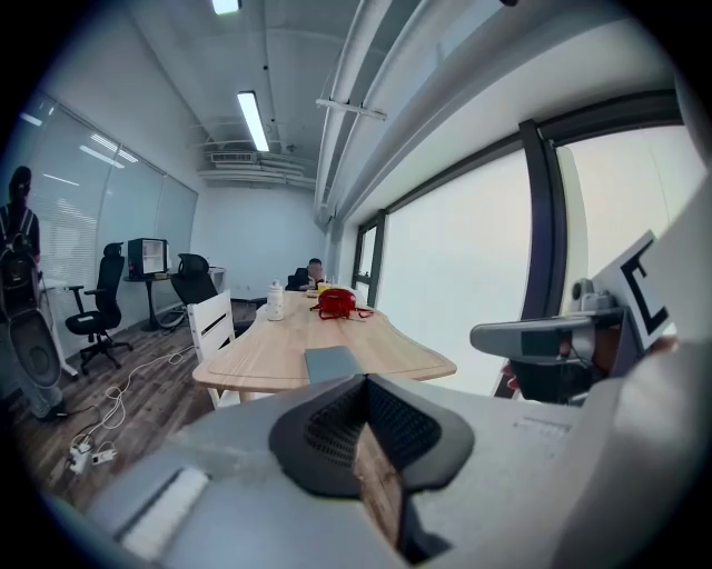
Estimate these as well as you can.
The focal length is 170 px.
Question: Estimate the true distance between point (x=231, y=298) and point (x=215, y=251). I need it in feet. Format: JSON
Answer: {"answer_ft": 4}

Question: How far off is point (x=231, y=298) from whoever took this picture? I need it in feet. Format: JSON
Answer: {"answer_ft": 10}

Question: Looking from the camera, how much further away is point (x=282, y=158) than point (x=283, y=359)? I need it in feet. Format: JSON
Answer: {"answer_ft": 7}

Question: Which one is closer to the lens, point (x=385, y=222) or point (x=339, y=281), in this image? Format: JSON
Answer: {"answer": "point (x=385, y=222)"}

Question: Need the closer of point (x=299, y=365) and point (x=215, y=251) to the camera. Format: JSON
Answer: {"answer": "point (x=299, y=365)"}

